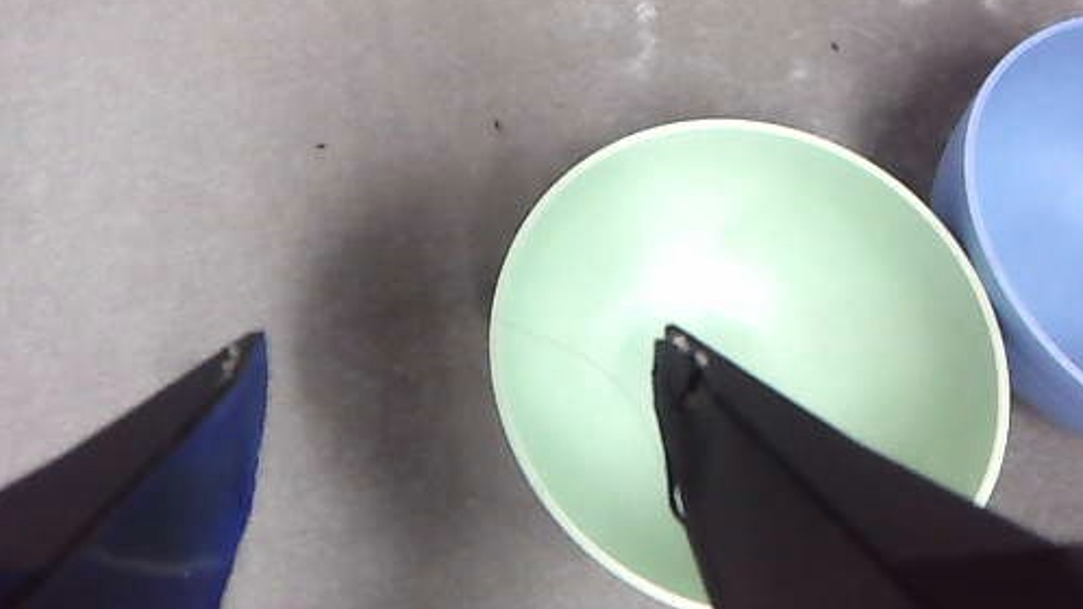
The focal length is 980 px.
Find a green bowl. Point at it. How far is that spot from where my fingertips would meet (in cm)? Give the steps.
Where the fingertips would meet: pixel (461, 361), depth ≈ 13.3 cm
Green bowl: pixel (742, 312), depth ≈ 36.6 cm
Forward = object depth - fingertip depth = 36.6 - 13.3 = 23.3 cm
Right of the fingertips ≈ 10.4 cm
Down from the fingertips ≈ 2.9 cm
Straight-line distance = √(forward² + right² + down²) = √(23.3² + 10.4² + 2.9²) = 25.7 cm
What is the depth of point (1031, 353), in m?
0.302
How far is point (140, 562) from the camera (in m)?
0.091
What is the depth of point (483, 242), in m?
0.393
